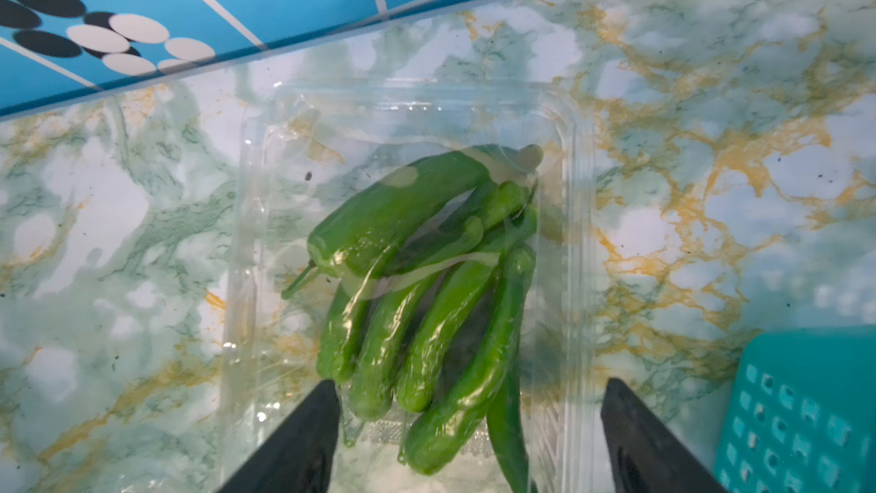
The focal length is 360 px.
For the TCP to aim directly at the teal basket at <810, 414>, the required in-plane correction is eleven centimetres right and two centimetres down.
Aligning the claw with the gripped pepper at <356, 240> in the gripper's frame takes four centimetres left and one centimetre up.
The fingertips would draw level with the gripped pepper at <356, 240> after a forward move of six centimetres.
